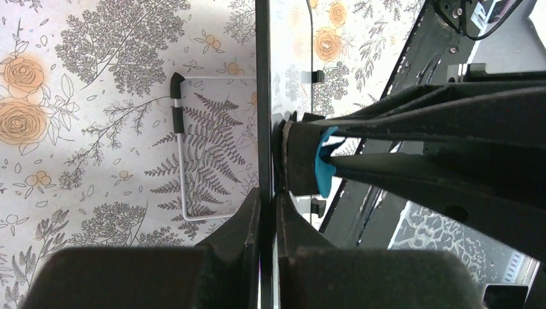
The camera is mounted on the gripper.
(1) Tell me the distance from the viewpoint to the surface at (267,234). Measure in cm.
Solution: 11.6 cm
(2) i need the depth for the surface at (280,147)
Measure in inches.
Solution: 5.1 in
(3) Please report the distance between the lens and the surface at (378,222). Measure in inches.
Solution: 15.9 in
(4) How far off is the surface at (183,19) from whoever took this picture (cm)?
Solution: 27.6 cm
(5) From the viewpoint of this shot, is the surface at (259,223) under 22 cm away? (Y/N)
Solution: Y
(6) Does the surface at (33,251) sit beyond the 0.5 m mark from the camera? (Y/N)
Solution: N
